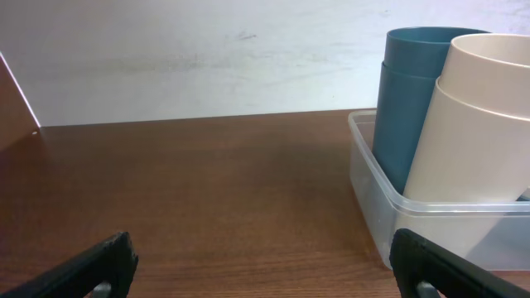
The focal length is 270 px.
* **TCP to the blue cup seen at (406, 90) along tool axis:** 0.186 meters
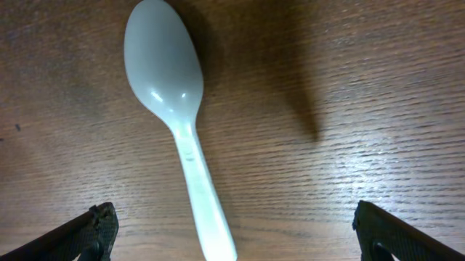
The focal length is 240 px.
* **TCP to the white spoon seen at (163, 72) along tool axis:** 0.022 meters
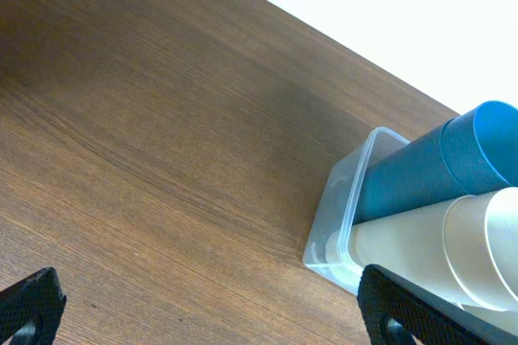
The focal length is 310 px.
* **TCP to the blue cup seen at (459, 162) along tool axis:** 0.173 meters
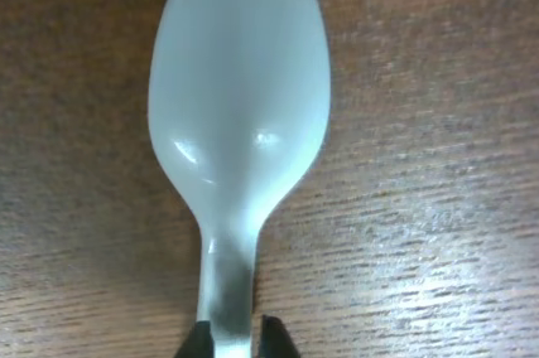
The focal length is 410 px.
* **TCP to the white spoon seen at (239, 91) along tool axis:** 0.008 meters
